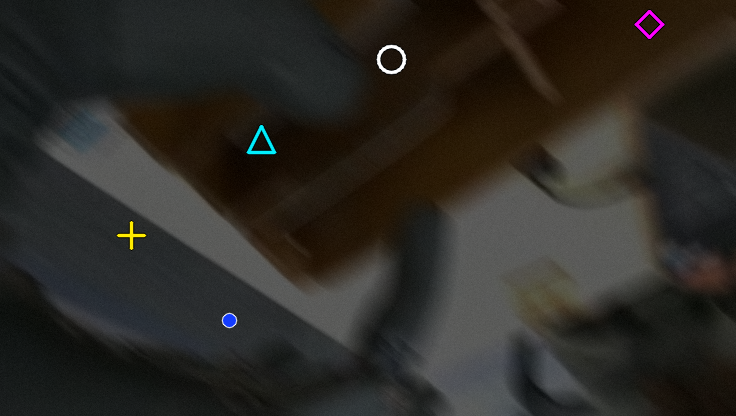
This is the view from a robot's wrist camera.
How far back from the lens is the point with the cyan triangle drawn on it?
Maybe 7 inches.
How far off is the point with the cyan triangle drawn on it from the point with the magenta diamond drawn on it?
Somewhere around 5 inches.
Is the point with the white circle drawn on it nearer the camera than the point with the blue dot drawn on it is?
yes
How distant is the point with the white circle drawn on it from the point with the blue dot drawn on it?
Around 64 inches.
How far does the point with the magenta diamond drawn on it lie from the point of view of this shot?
Looks like 5 inches.
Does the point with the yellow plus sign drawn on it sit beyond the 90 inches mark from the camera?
no
